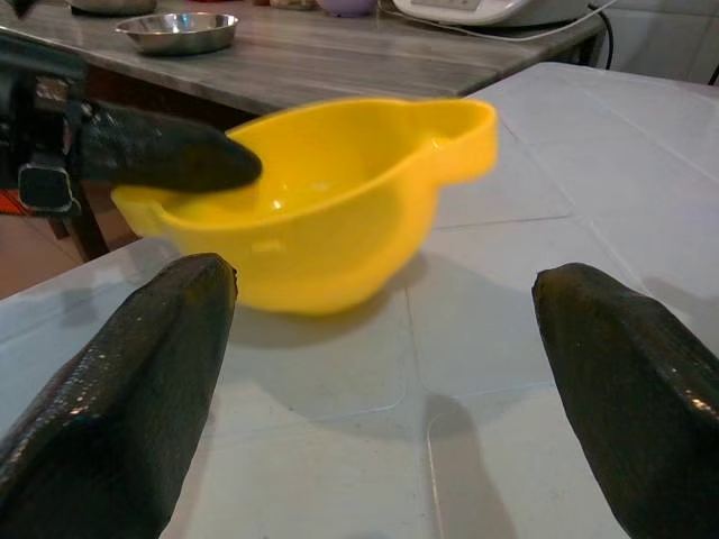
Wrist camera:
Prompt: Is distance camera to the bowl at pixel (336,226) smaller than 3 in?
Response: nope

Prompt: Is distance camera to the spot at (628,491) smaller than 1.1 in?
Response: nope

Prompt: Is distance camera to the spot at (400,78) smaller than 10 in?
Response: nope

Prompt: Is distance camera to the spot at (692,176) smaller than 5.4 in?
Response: nope

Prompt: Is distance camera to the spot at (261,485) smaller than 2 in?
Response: nope

